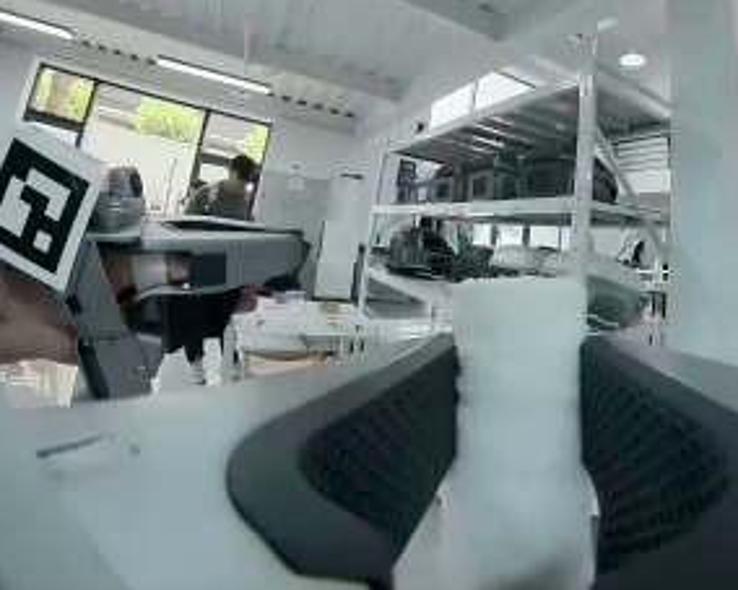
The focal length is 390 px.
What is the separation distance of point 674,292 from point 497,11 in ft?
6.965

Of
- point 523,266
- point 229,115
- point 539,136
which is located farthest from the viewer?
point 229,115

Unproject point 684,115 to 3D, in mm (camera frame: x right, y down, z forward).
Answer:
(1066, -567, 951)

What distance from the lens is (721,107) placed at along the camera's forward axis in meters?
0.822

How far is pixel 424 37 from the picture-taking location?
271.0 cm

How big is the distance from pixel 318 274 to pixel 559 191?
186.91 inches

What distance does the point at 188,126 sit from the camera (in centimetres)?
543.4

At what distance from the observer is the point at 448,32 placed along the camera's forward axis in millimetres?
2531

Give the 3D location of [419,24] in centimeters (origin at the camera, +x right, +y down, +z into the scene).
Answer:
(24.7, -198.4, 251.3)

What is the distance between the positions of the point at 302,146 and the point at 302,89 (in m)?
0.825

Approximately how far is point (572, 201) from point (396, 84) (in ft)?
11.547

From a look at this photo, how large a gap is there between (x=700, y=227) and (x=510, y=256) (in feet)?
2.411

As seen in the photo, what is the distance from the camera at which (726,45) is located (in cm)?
78.9

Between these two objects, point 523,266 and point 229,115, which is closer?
point 523,266

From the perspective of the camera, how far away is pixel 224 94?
210.93 inches

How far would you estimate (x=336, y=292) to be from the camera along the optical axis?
5845 millimetres

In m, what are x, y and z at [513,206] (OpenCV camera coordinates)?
(0.481, -0.287, 1.271)

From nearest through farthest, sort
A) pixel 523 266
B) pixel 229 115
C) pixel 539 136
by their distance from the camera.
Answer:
pixel 523 266 → pixel 539 136 → pixel 229 115

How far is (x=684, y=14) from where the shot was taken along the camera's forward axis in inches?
33.74

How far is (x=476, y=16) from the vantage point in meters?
2.041

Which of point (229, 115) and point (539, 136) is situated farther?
point (229, 115)

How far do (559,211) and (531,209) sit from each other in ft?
0.453
